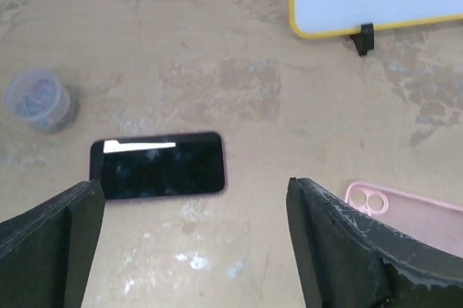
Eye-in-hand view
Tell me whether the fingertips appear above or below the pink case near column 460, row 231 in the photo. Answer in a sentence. In the photo, the fingertips are above the pink case near column 460, row 231.
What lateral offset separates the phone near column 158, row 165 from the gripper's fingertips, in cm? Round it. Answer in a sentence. The horizontal offset in the image from the tool tip to the phone near column 158, row 165 is 6 cm to the left.
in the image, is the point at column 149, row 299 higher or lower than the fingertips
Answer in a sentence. In the image, the point at column 149, row 299 appears lower than the fingertips.
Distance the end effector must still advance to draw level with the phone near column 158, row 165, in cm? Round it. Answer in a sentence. The phone near column 158, row 165 lies ahead of the gripper tips, along the gripper axis, by 17 cm.
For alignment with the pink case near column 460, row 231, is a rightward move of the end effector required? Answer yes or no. yes
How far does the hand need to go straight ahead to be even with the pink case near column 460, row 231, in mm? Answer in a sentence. Moving straight along its axis, the tool tip reaches the level of the pink case near column 460, row 231 after 103 mm.
